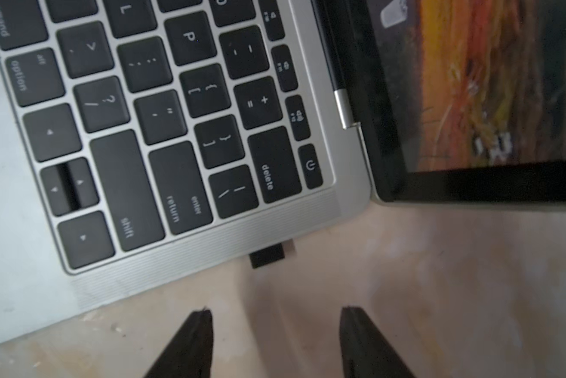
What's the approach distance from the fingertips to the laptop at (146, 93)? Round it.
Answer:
0.05 m
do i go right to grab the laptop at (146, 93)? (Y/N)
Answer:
N
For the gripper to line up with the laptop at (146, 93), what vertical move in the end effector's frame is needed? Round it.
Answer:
up 0.06 m
